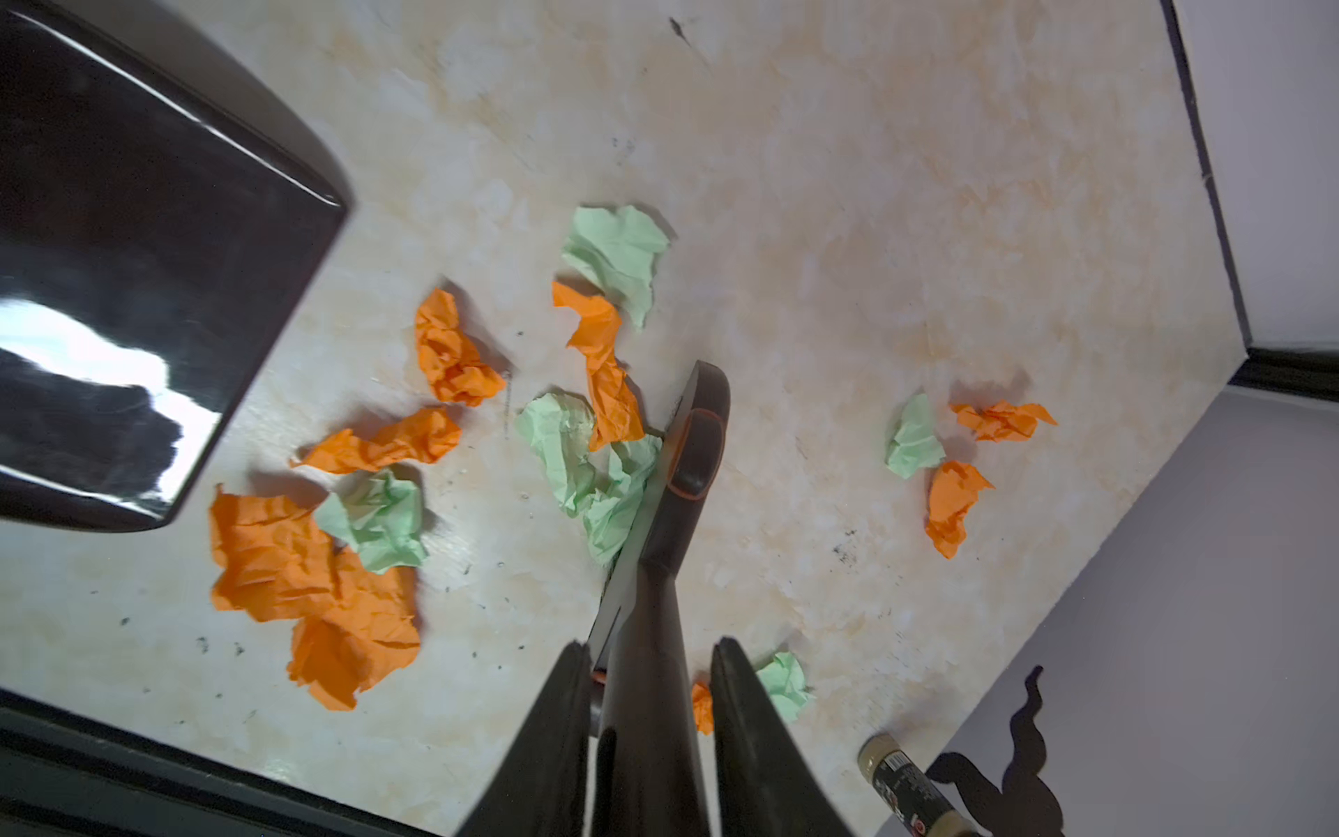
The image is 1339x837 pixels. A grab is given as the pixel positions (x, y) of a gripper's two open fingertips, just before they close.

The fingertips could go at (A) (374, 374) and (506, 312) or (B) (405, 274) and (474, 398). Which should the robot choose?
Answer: A

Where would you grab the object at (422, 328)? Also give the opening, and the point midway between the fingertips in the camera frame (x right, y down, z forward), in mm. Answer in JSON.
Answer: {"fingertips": [[390, 380], [510, 331]], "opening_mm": 58, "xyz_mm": [-94, -19, 224]}

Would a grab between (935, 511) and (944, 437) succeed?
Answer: No

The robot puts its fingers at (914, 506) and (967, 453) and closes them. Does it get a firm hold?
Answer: Yes

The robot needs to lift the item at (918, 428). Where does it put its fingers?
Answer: [[912, 502], [966, 448]]

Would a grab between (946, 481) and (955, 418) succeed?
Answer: No

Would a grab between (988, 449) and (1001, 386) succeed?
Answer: Yes

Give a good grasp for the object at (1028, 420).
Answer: [[981, 448], [997, 389]]

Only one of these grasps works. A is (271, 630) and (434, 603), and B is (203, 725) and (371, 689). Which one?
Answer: A

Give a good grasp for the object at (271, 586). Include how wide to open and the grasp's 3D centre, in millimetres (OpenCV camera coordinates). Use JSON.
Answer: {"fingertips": [[260, 631], [443, 591]], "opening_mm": 81, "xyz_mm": [-148, 101, 237]}

